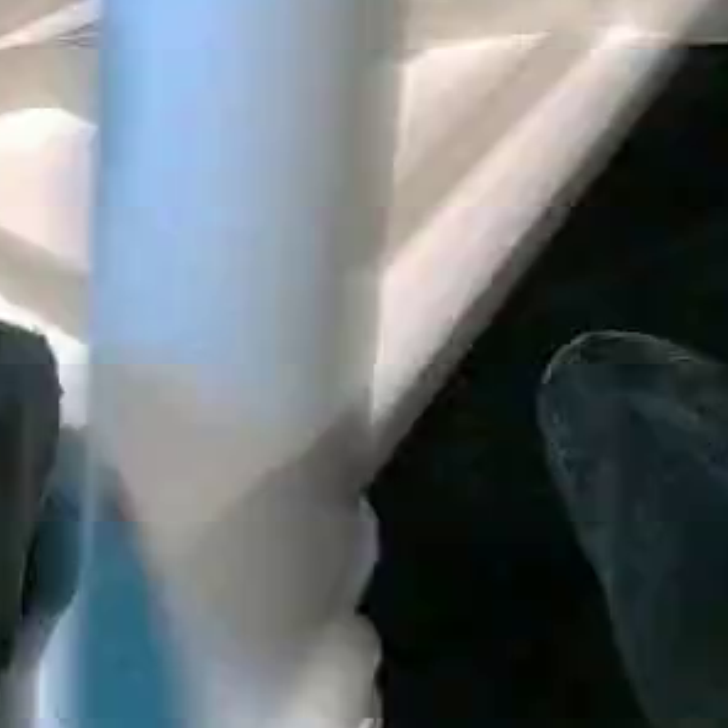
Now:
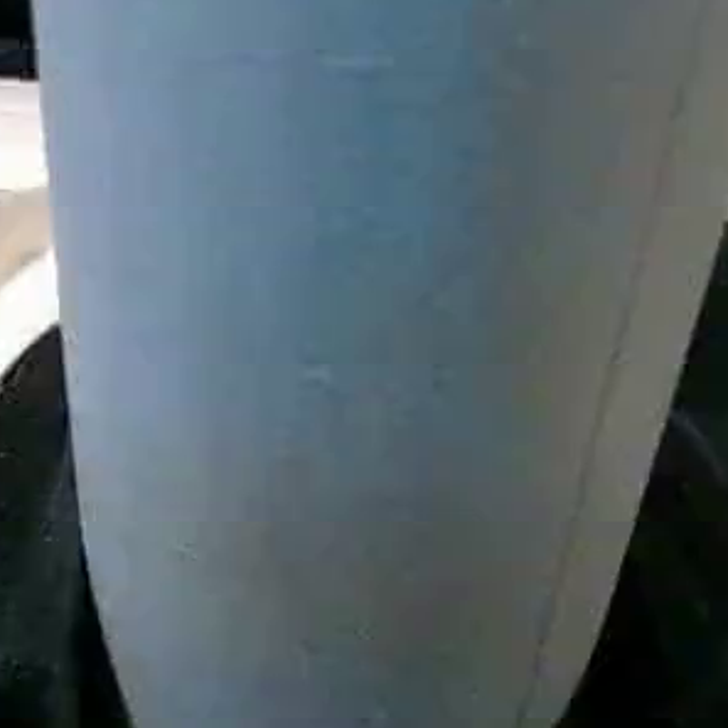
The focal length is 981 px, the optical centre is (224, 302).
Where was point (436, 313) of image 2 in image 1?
out of view
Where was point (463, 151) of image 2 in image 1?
out of view
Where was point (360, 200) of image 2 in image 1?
out of view
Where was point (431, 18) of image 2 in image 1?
out of view
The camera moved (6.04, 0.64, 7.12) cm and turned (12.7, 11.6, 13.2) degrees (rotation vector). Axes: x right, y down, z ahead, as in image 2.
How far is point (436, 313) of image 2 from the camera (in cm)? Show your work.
Match in image 1: out of view, so can't triangulate
Depth by eye ≈ 5.2 cm
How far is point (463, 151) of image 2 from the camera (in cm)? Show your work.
Match in image 1: out of view, so can't triangulate
Depth by eye ≈ 4.8 cm
